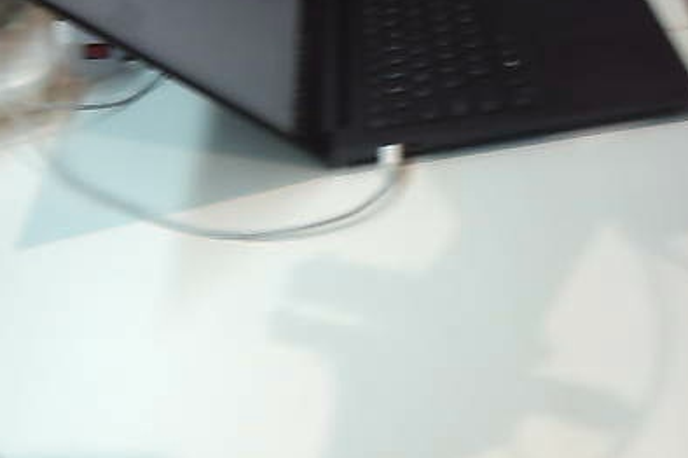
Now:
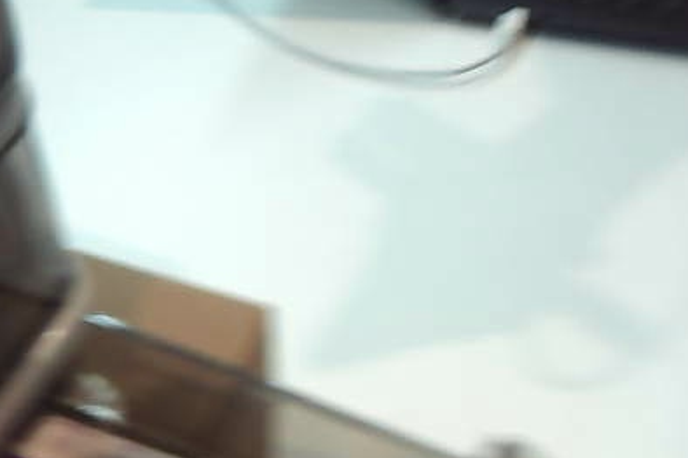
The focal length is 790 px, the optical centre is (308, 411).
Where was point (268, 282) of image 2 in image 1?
[239, 447]
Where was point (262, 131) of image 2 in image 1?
[198, 313]
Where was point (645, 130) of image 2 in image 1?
[538, 211]
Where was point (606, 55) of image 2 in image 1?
[483, 157]
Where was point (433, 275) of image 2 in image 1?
[389, 395]
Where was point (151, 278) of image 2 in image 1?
out of view
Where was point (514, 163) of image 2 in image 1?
[431, 274]
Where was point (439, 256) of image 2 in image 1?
[389, 376]
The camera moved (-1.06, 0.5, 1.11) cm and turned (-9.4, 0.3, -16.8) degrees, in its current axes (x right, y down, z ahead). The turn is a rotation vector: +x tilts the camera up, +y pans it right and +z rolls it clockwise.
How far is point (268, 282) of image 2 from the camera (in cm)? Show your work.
Same point in image 1: (239, 447)
Lens distortion: small
Without the rotation = (239, 447) rotated by (9.4, -0.3, 16.8) degrees = (246, 296)
Disparity in x = 246 − 268 = -22 px
Pixels from centre = 246 − 308 = -62 px
Depth = (focal length × move right − pixels from centre × move ahead) ÷ disparity = (790 × (-1.06) − (-62) × 1.11) ÷ (-22) = (-837.4 − (-68.82)) ÷ (-22) = -768.58 ÷ (-22) = 34.9 cm
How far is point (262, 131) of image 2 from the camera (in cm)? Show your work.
Same point in image 1: (198, 313)
Lens distortion: small
Without the rotation = (198, 313) rotated by (9.4, -0.3, 16.8) degrees = (243, 149)
Disparity in x = 243 − 262 = -19 px
Pixels from centre = 243 − 308 = -65 px
Depth = (focal length × move right − pixels from centre × move ahead) ÷ disparity = (790 × (-1.06) − (-65) × 1.11) ÷ (-19) = (-837.4 − (-72.15)) ÷ (-19) = -765.25 ÷ (-19) = 40.3 cm
